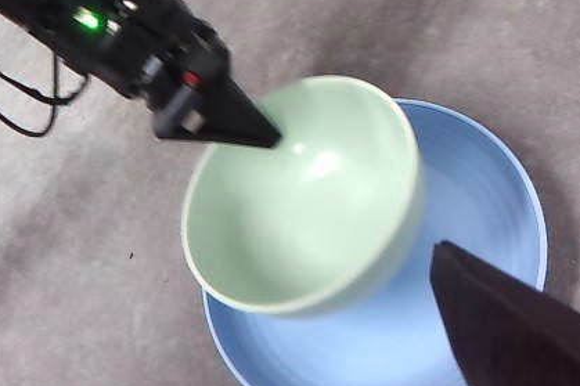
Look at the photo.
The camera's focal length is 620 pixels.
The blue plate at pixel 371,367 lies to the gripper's right.
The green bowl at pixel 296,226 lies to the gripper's right.
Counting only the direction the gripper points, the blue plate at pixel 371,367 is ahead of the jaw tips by 16.0 centimetres.
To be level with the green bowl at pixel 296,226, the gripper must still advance 22.0 centimetres.
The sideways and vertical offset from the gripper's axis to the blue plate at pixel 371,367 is 9.0 centimetres to the right and 17.7 centimetres down.
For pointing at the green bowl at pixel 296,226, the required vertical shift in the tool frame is down.
